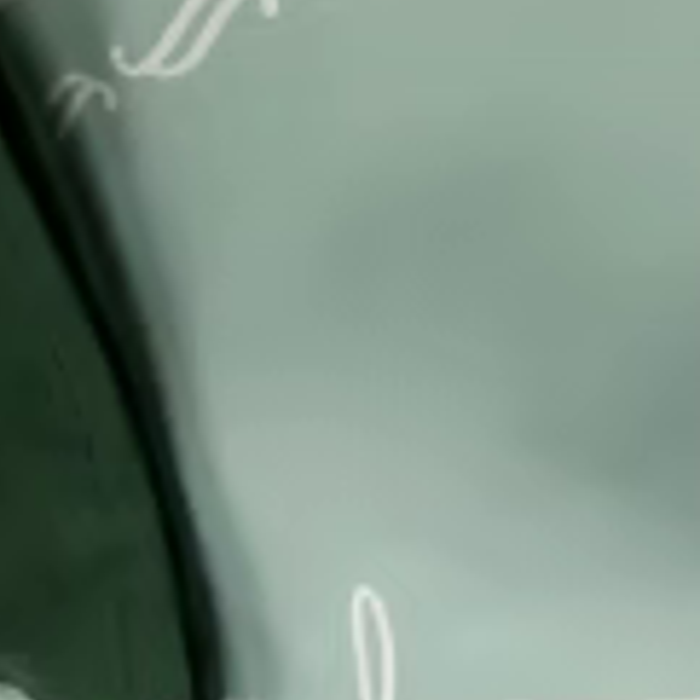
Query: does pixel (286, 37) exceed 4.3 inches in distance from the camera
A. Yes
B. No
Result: A.
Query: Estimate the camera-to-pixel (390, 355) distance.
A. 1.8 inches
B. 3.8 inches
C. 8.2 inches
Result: C.
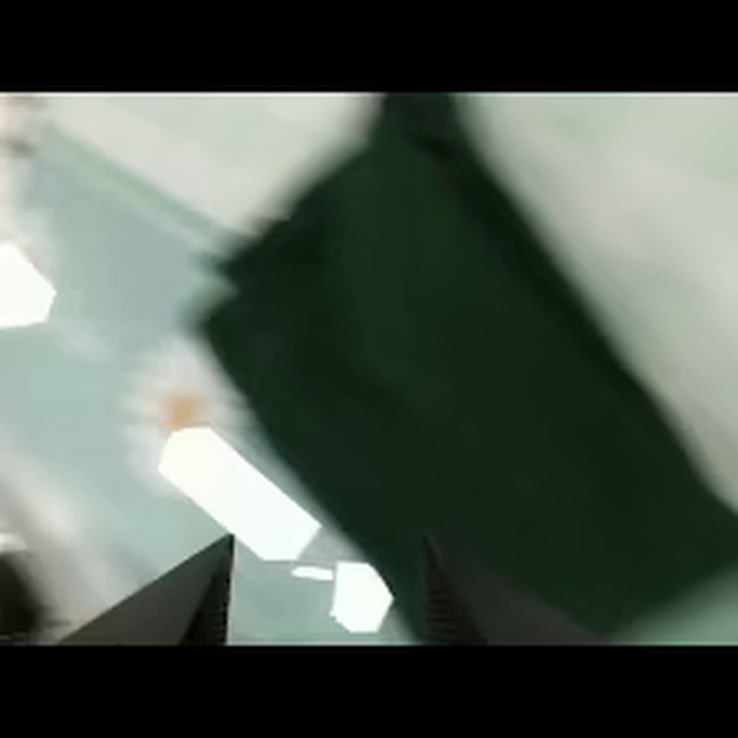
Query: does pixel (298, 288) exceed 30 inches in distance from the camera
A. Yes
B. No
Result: B.
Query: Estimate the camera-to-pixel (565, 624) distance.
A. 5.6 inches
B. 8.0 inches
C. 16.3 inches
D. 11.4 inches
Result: A.
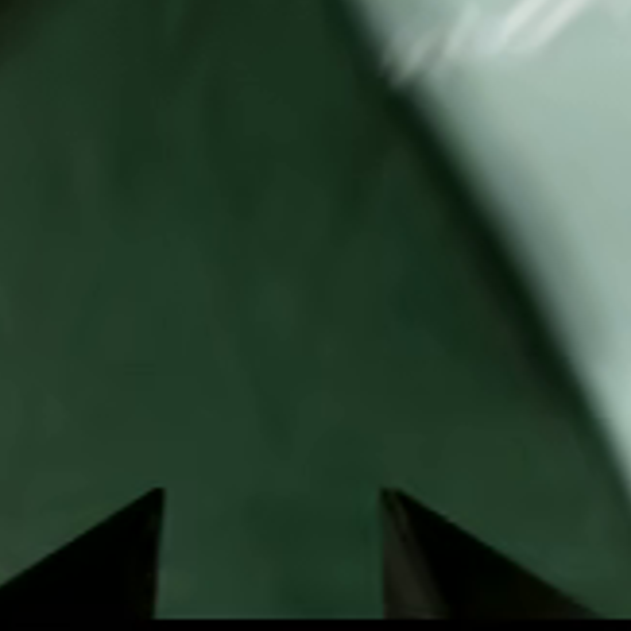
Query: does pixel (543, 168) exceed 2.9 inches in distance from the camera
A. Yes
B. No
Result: A.
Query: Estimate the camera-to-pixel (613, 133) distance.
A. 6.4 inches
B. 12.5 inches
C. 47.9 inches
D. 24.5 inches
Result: A.
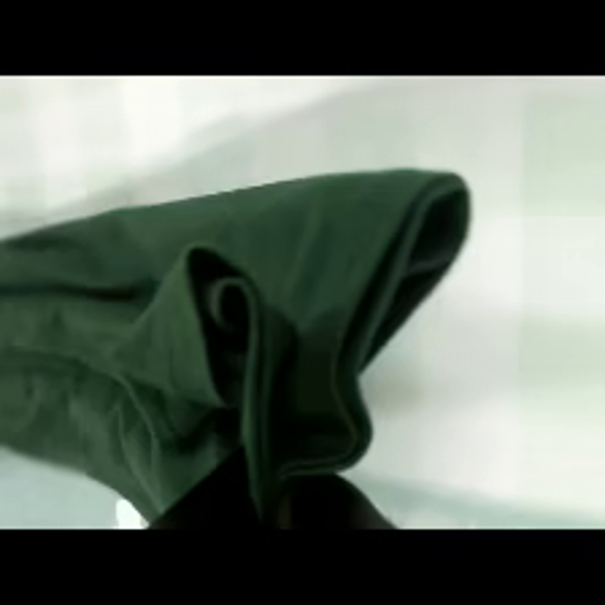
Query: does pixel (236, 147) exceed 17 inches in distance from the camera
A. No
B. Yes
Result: A.
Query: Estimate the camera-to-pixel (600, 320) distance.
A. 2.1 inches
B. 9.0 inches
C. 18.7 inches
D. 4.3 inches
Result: B.
